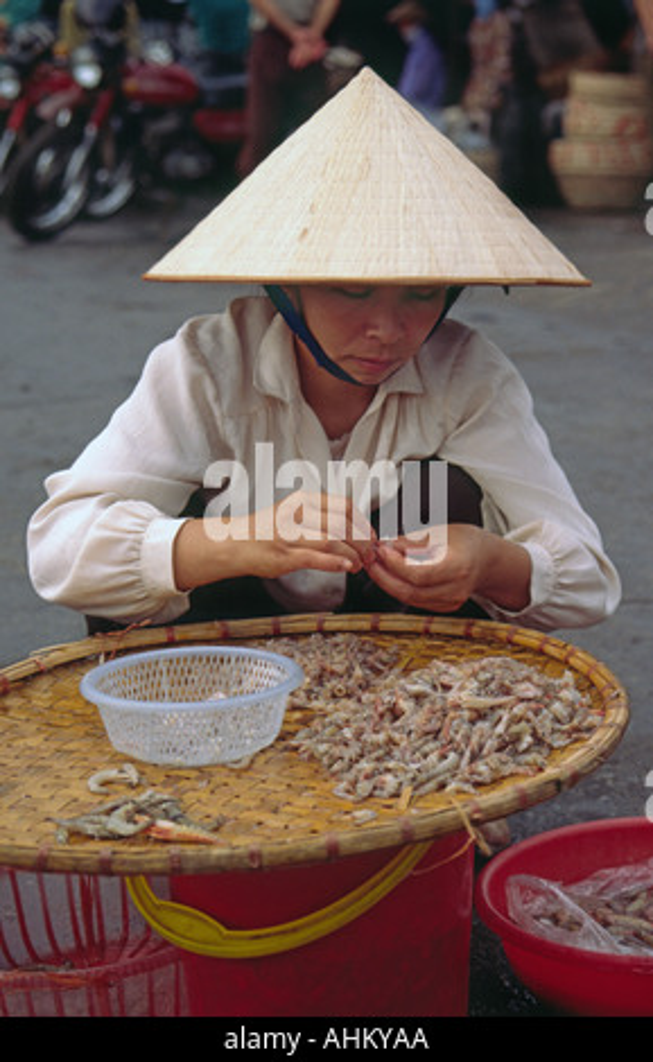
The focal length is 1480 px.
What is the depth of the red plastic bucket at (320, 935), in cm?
167.8
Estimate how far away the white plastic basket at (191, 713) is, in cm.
172.9
